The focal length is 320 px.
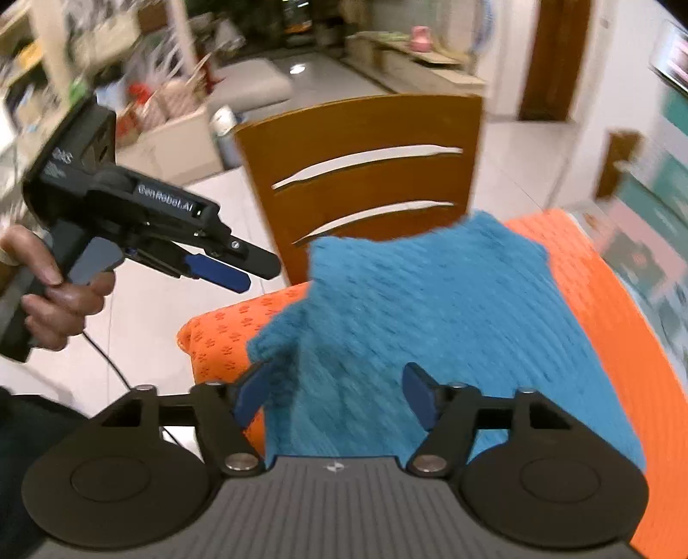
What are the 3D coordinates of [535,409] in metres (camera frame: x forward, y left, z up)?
(0.074, -0.055, -0.033)

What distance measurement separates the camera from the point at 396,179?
538mm

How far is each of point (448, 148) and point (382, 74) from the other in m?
3.049

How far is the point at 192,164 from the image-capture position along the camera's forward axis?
1703 millimetres

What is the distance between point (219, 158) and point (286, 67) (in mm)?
2377

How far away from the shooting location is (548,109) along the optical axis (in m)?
2.383

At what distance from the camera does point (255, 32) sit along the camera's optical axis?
3.070 m

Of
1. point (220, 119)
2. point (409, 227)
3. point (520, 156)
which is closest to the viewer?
point (409, 227)

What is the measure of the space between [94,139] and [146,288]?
1317 mm

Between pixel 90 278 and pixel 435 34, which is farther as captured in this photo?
pixel 435 34

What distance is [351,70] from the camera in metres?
2.920

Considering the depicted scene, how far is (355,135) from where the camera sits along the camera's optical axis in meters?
0.464

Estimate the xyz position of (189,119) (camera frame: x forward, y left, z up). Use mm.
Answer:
(1481, 855, 990)

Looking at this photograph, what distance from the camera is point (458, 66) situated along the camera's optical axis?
2.129m

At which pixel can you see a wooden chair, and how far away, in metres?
[365, 172], 0.515 metres

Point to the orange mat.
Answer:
(610, 301)

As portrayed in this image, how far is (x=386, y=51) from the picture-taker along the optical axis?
2540 millimetres

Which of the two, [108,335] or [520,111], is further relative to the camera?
[520,111]

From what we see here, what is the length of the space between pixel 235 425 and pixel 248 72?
8.553 ft
